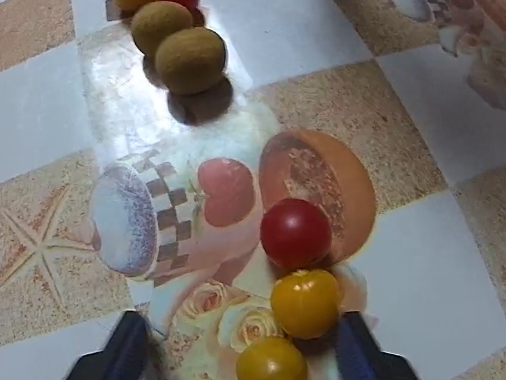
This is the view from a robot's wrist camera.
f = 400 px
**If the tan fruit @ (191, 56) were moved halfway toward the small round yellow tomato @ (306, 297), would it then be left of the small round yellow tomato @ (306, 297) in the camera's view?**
yes

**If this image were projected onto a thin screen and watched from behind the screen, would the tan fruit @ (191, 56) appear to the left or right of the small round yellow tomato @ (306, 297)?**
right

